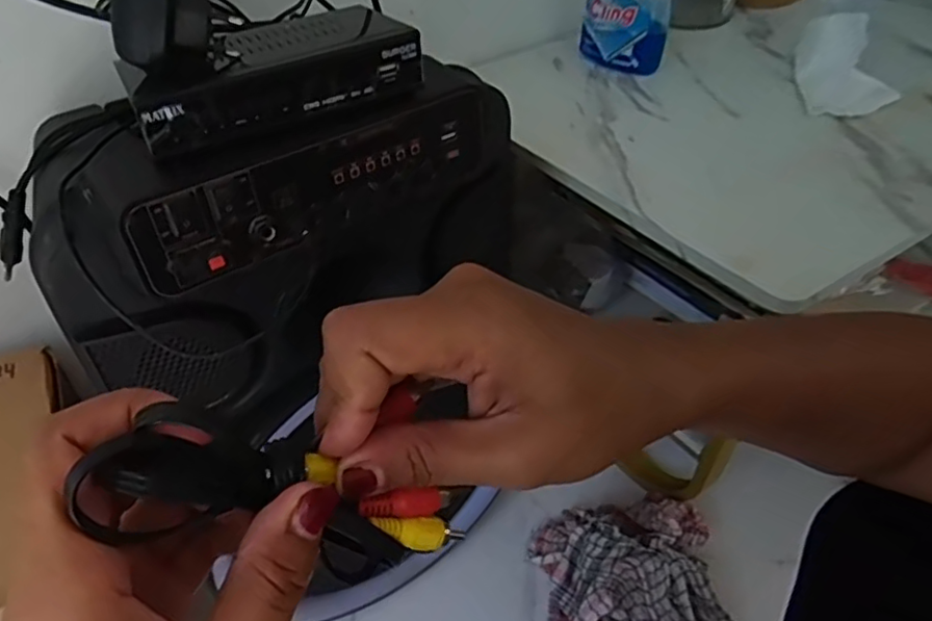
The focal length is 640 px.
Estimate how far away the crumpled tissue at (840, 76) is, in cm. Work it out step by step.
Edge pixels: (799, 94), (900, 94)
Real span ~ 9.7 cm
Span in the image = 900 - 799 = 101 px
Distance from the camera = focal length * real span / span in the image = 640 * 9.7 / 101 = 61.5 cm
